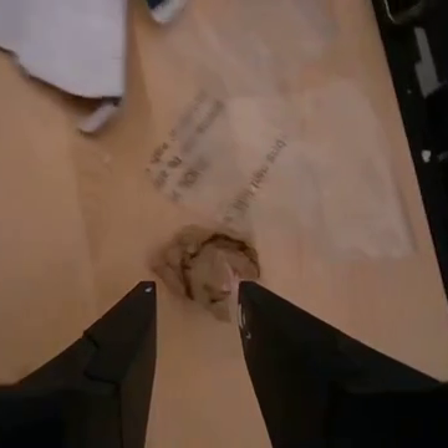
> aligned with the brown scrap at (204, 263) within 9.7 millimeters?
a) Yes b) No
b
